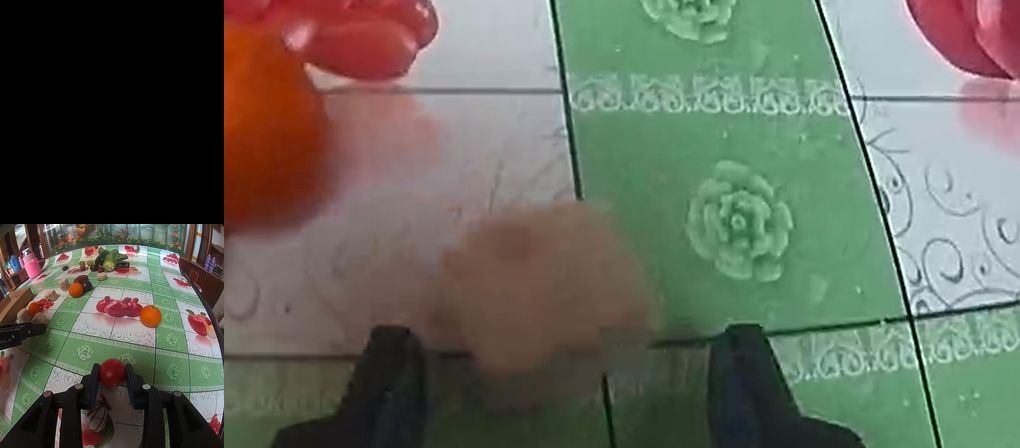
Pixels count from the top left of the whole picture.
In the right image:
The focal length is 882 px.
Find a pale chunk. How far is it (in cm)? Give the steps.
Pixel: (545, 291)
Endpoints: (466, 356), (625, 236)
Span in the image = √((625 - 466)² + (356 - 236)²) = 199 px
Real span ≈ 2.9 cm
Depth = focal length · real span / span in the image = 882 · 2.9 / 199 = 12.9 cm
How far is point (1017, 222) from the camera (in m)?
0.16
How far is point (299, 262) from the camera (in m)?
0.13
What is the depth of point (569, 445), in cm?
12.5
